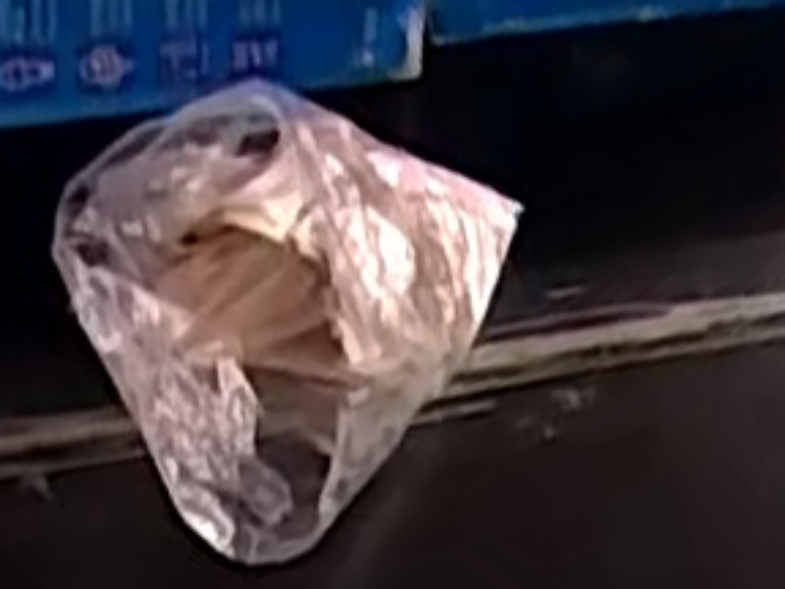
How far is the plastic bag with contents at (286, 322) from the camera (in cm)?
66.8
